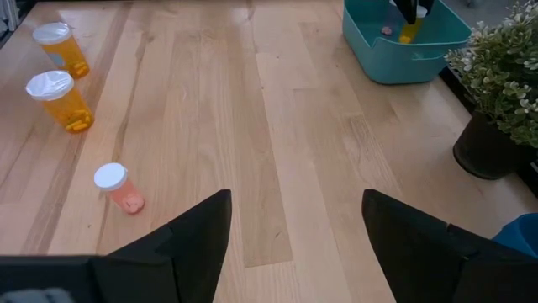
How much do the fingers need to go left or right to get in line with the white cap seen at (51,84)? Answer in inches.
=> 10.2 inches left.
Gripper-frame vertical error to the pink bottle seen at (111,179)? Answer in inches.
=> 2.0 inches down.
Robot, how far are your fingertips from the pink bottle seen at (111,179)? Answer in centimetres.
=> 20.2 centimetres.
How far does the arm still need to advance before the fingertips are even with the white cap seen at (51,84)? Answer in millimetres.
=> 216 millimetres.
